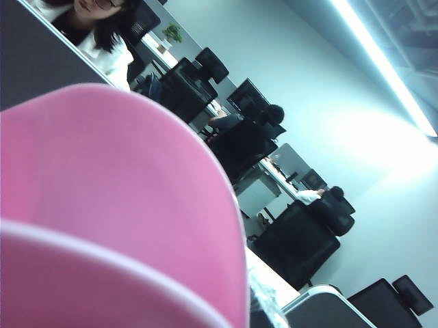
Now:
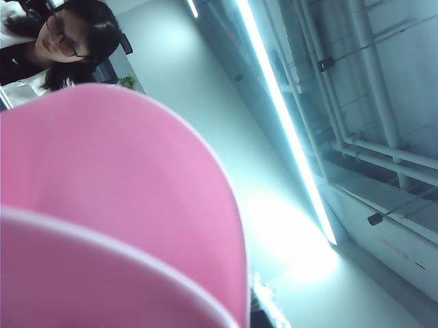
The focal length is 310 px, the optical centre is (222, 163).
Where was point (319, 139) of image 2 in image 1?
[394, 23]
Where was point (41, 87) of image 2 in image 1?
[94, 48]
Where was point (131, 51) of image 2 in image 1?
[165, 1]
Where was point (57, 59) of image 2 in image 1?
[98, 16]
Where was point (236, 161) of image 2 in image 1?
[303, 80]
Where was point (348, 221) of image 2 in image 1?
out of view
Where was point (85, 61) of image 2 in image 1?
[123, 10]
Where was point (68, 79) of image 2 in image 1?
[115, 34]
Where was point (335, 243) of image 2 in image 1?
[434, 135]
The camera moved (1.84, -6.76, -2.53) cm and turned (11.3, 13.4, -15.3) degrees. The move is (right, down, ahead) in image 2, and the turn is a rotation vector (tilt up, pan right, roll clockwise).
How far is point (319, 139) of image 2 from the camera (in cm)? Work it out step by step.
In image 1: (394, 23)
Lens distortion: small
Corrected for the turn = (394, 23) rotated by (-11.3, -13.4, 15.3) degrees = (321, 134)
Parallax in y = 134 - 139 = -5 px, too small to triangulate
Estimated depth: about 443.1 cm
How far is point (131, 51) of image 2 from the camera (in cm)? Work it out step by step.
In image 1: (165, 1)
Lens distortion: small
Corrected for the turn = (165, 1) rotated by (-11.3, -13.4, 15.3) degrees = (131, 47)
Parallax in y = 47 - 51 = -4 px, too small to triangulate
Estimated depth: about 450.1 cm
